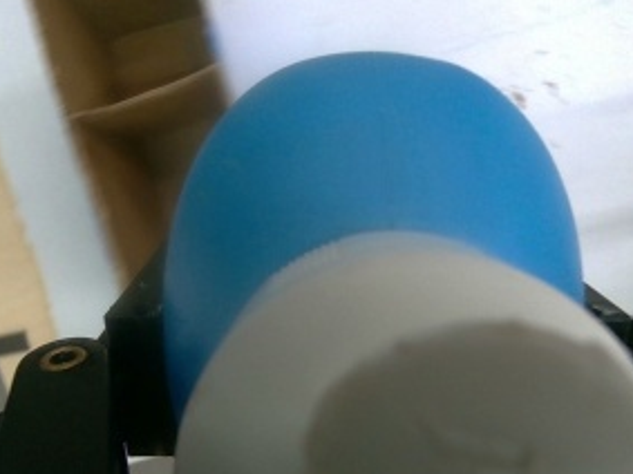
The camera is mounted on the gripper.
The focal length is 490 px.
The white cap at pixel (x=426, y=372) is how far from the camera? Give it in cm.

5.8 cm

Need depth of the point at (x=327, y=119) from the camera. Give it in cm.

8.6 cm

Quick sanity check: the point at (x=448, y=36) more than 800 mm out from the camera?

no

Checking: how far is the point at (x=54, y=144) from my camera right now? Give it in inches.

17.4 in

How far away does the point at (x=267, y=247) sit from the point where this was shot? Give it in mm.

79 mm

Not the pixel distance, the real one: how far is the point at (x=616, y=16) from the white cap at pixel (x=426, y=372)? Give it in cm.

54.0 cm

